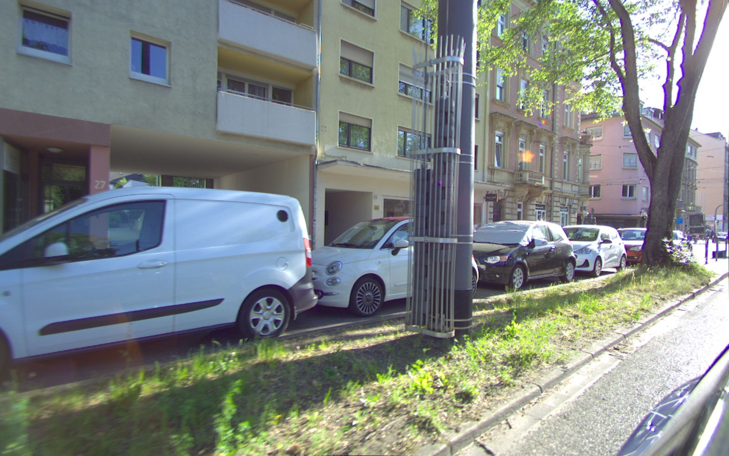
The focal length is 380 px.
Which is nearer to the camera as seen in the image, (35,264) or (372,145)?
(35,264)

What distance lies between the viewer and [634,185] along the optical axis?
43.8 meters

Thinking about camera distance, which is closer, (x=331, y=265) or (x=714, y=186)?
(x=331, y=265)

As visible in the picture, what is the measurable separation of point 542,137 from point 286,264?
25167mm

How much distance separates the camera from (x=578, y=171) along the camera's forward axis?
28898mm

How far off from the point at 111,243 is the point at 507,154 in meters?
22.7

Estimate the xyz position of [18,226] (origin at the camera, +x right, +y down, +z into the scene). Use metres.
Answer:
(-2.85, 0.03, 3.15)

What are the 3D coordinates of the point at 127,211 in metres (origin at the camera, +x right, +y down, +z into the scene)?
(-2.16, -0.10, 3.52)

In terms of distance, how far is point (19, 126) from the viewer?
8.94 meters

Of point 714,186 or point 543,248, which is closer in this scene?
point 543,248

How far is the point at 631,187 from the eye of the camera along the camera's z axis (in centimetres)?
3922

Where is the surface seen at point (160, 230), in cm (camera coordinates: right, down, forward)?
(-194, 6, 368)

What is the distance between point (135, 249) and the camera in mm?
3507

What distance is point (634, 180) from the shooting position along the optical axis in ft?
128

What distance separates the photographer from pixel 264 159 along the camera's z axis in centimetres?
1628

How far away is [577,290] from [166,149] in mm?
14119

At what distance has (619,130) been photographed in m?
39.2

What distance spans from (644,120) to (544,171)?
13.3m

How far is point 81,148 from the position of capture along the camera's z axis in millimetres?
11173

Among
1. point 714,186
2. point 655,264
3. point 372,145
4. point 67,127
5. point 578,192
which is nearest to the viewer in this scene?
point 67,127

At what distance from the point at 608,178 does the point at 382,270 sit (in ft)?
141

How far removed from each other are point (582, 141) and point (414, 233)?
30508 mm

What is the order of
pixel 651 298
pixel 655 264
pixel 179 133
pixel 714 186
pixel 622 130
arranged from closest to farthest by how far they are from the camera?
1. pixel 651 298
2. pixel 655 264
3. pixel 179 133
4. pixel 622 130
5. pixel 714 186
